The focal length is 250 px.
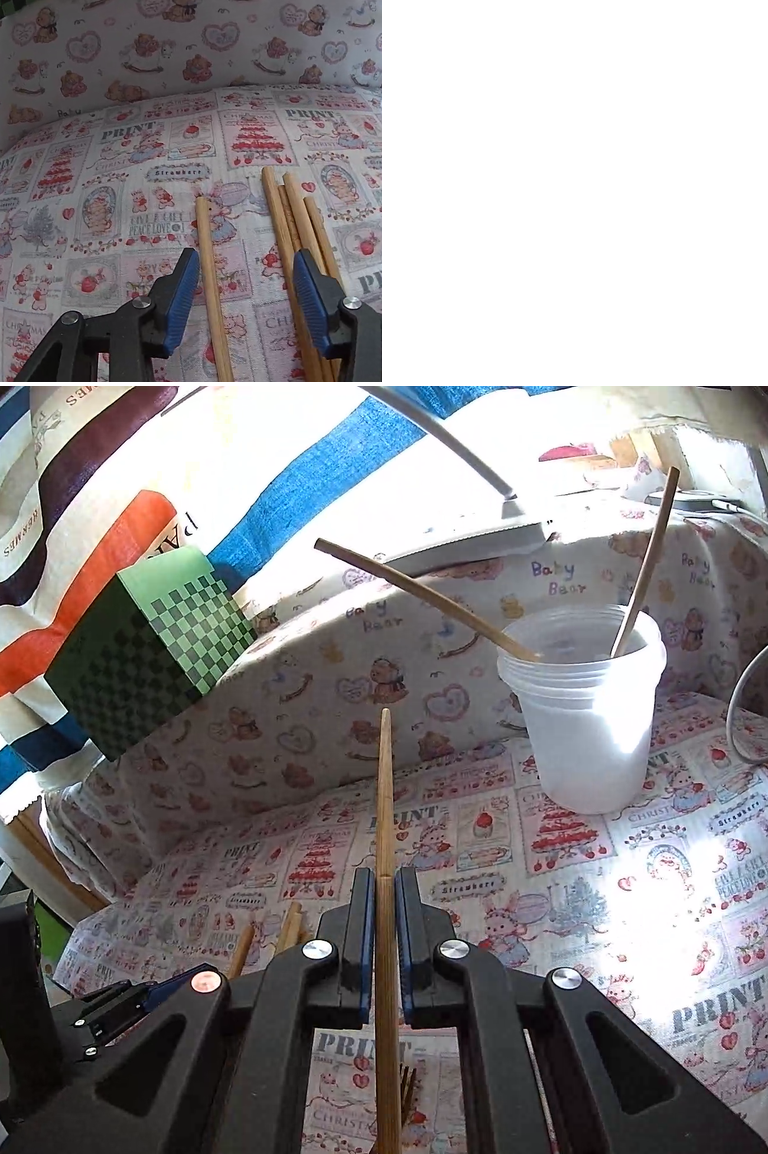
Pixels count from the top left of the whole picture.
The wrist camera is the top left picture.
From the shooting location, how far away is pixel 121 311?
7.6cm

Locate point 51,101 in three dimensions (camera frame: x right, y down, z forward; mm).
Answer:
(-158, -95, 233)

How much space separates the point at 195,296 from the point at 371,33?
1.035ft

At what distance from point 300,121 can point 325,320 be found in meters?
0.19

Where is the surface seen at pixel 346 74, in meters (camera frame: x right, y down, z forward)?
(0.183, -0.145, 0.239)

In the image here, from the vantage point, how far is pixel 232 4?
17.8 centimetres

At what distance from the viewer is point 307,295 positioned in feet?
0.27

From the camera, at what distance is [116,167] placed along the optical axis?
192mm

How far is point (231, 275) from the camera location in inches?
5.14

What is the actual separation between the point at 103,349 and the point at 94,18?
237 millimetres

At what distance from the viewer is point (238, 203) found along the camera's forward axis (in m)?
0.16

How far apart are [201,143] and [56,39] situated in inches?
7.01

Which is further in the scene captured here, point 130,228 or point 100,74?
point 100,74

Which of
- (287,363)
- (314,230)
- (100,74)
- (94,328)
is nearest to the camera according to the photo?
(94,328)

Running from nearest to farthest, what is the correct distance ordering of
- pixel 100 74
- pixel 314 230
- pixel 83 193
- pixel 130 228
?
1. pixel 314 230
2. pixel 130 228
3. pixel 83 193
4. pixel 100 74

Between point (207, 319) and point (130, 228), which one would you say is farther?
point (130, 228)

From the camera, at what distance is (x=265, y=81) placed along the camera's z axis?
248 mm

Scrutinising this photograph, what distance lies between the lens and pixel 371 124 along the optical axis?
0.656ft

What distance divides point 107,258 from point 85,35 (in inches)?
7.60

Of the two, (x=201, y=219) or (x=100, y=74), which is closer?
(x=201, y=219)

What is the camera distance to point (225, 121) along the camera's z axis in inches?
8.14

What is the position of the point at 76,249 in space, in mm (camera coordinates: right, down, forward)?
(-79, 38, 154)
